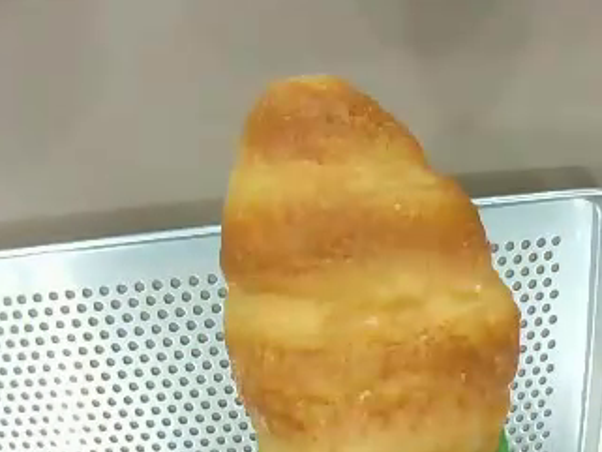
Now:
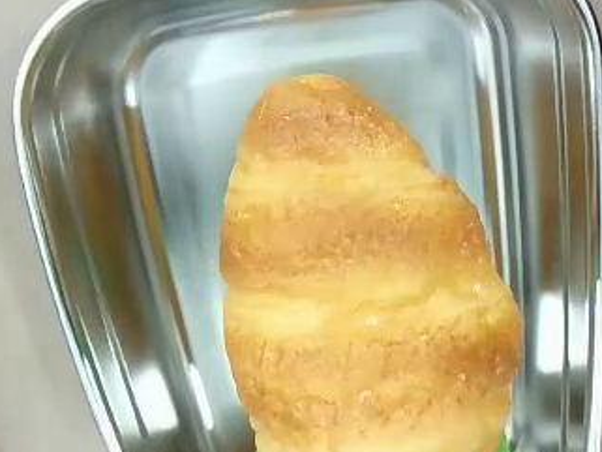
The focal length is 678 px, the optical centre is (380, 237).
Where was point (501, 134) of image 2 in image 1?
out of view
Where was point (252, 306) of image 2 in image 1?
moved
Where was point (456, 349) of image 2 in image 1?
moved
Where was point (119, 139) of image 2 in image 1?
out of view
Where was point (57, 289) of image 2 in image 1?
out of view
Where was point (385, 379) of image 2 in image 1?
moved
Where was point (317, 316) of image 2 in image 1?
moved
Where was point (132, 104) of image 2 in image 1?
out of view
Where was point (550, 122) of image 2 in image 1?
out of view
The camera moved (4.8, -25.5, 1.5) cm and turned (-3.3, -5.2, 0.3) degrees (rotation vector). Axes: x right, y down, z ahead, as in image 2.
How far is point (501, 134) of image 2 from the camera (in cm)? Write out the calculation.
Match in image 1: out of view, so can't triangulate
Depth ≈ 18.5 cm
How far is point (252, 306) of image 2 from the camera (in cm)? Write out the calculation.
Match in image 1: it moved, so can't triangulate
Depth ≈ 10.7 cm
